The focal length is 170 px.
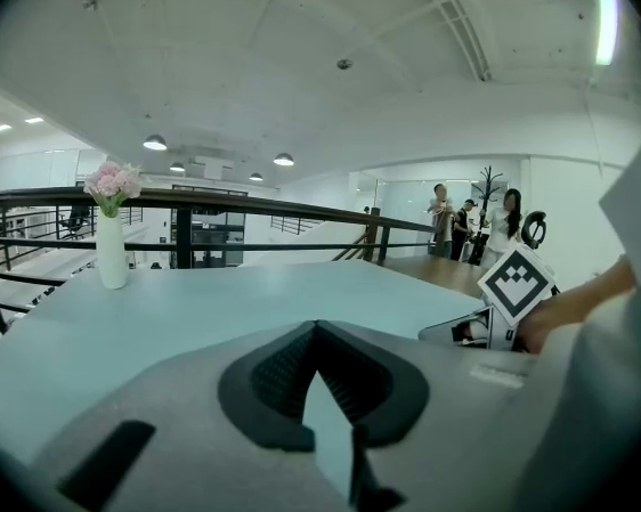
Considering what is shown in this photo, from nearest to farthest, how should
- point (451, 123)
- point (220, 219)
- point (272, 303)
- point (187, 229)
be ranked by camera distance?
1. point (272, 303)
2. point (187, 229)
3. point (451, 123)
4. point (220, 219)

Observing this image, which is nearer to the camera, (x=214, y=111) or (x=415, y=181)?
(x=214, y=111)

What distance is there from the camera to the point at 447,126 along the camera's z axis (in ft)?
6.63

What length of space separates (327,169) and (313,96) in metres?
1.89

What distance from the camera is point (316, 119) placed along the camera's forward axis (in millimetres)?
3699

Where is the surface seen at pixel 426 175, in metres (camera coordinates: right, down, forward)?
(2.967, -2.189, 4.083)

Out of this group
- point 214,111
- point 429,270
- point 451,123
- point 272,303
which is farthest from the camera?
point 214,111

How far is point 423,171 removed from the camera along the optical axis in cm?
402.4

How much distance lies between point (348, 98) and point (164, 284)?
4439mm

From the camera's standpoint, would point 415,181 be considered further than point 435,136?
Yes

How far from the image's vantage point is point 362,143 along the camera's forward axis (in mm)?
3396

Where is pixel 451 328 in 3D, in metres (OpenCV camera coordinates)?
(0.170, 0.099, 0.191)

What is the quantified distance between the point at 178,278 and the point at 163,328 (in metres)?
0.24

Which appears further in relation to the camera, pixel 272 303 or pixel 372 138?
pixel 372 138

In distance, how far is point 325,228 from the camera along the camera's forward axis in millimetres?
2960

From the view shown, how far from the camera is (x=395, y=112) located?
2630 millimetres

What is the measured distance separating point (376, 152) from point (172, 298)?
395.7cm

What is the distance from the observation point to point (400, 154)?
9.165ft

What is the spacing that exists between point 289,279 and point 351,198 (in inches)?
167.39

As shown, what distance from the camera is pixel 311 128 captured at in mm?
4114

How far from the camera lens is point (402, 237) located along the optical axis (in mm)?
4614

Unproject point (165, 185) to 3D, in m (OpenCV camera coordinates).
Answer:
(-5.791, -2.528, 4.748)

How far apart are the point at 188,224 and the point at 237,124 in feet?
16.52
